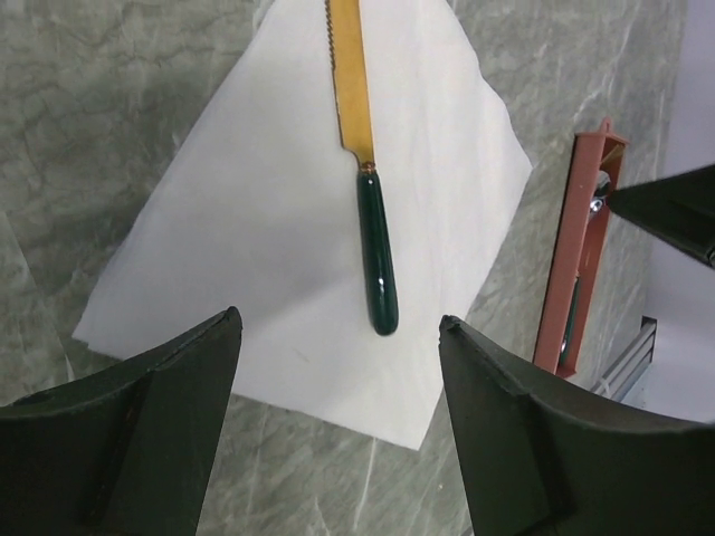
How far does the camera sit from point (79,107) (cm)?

12.7

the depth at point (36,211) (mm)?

125

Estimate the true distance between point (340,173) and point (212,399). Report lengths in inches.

4.3

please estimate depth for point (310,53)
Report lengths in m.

0.171

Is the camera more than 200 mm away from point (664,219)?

yes

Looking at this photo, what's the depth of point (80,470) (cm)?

6.6

